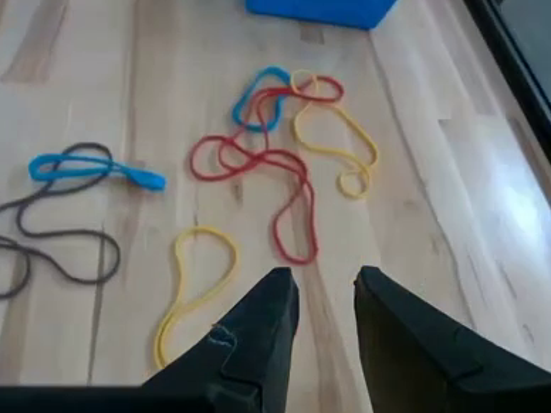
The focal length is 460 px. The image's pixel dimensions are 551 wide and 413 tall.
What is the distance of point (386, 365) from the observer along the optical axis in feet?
0.270

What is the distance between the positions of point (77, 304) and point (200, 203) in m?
0.095

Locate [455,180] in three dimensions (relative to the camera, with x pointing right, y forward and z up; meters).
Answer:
(0.142, 0.360, 0.020)

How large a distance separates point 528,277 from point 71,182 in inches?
12.47

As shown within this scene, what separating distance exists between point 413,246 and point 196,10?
10.85 inches

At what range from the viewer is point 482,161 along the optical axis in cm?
37.9

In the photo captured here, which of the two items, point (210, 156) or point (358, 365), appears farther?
point (210, 156)

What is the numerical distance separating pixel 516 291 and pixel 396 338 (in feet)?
0.921

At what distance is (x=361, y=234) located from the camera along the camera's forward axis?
12.37 inches

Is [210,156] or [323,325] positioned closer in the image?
[323,325]

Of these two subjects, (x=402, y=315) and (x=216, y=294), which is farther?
(x=216, y=294)

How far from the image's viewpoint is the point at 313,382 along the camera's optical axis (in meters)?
0.253

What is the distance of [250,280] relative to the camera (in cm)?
27.9

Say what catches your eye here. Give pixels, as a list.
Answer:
- blue band [97, 168]

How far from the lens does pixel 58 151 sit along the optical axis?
30.3 cm

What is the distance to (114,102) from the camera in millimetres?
334

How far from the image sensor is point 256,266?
11.24 inches

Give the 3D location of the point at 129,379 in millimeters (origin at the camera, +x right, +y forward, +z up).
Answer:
(-74, 236, -88)
